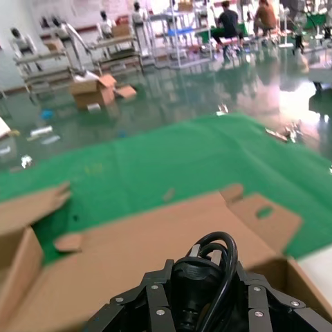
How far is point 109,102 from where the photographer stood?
4291 millimetres

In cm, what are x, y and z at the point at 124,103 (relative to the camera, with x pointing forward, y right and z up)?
(423.3, -63.4, 96.0)

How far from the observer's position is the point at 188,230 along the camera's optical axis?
37.1 cm

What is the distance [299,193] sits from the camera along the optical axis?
0.42 metres

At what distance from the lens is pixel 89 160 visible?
0.71m

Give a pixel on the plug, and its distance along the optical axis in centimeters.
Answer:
[198,277], 13.5 centimeters

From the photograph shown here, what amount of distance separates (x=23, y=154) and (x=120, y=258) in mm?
3061

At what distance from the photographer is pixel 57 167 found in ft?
2.35

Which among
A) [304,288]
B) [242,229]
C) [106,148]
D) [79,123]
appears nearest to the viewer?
[304,288]

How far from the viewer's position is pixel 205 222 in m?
0.38

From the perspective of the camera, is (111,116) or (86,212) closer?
(86,212)

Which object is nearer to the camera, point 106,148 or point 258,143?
point 258,143

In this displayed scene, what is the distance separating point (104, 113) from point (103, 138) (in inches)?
37.89

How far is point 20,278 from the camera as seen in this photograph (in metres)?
0.33

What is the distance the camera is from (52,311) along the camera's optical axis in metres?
0.28

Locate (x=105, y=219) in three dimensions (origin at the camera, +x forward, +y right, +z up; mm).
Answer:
(473, -103, -92)

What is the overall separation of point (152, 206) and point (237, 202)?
14.9 centimetres

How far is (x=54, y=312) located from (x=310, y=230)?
319 millimetres
